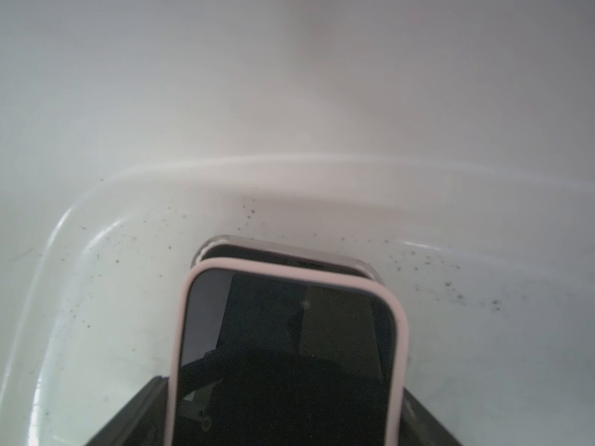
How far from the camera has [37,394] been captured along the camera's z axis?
101 millimetres

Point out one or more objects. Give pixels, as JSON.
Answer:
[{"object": "pink-cased phone", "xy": [286, 328]}]

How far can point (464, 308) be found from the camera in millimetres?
100

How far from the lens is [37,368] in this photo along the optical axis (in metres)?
0.102

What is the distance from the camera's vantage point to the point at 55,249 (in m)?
0.104

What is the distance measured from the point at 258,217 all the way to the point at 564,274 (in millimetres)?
113

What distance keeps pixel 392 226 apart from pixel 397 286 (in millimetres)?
22

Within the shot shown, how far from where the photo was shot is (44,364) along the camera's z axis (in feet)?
0.334

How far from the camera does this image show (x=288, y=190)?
4.05 inches

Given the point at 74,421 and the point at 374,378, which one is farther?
the point at 74,421

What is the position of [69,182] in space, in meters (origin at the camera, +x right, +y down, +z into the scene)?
(-0.105, -0.017, 0.105)

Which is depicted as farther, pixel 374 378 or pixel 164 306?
pixel 164 306

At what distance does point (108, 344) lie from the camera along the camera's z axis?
10.1 cm

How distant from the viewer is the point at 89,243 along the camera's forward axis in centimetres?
10.4

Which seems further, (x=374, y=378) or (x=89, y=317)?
(x=89, y=317)

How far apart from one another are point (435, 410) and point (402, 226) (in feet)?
0.217

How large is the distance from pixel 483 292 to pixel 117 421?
0.417ft

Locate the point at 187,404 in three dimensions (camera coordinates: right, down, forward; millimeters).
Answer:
(-35, 53, 73)
